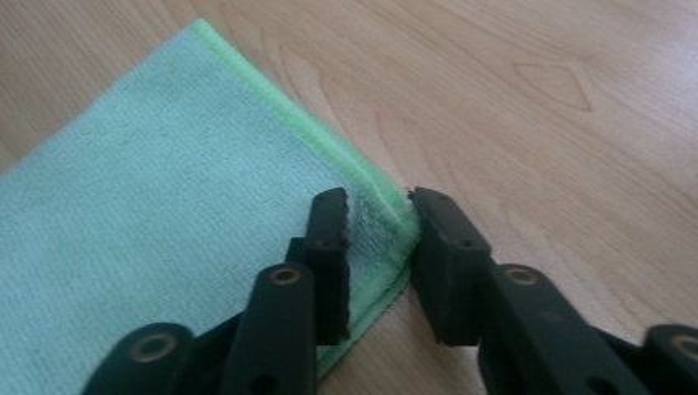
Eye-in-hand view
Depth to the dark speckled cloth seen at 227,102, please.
Not visible.
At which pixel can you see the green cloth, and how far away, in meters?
167,198, 0.10 m
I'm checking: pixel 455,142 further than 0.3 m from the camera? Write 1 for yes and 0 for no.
0
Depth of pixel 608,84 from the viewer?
0.13 m.
